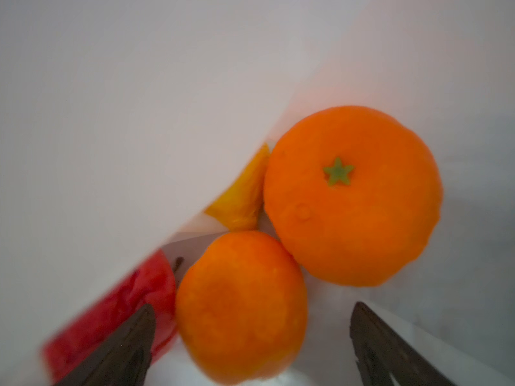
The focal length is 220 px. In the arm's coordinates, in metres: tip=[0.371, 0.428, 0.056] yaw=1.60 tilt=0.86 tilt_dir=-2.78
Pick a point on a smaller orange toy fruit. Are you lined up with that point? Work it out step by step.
Smaller orange toy fruit: at (237, 277)
Where the gripper would land if lowered vertically: (251, 314)
Gap right in the picture ≈ -0.004 m
Gap up in the picture ≈ 0.014 m
Picture right, in the arm's axes = (cos(yaw), sin(yaw)) = (cos(1.60), sin(1.60)) = (-0.029, 1.000)
Picture up, in the arm's axes = (-sin(yaw), cos(yaw)) = (-1.000, -0.029)
Move = gap right · picture right + gap up · picture up = -0.004 · (-0.029, 1.000) + 0.014 · (-1.000, -0.029) = (-0.014, -0.004) m
New position = tip + move = (0.371, 0.428) + (-0.014, -0.004) = (0.357, 0.424) m
Length of the move = √((-0.014)² + (-0.004)²) = 0.015 m
Lined up (within 0.02 m)? 0.015 < 0.02, so yes
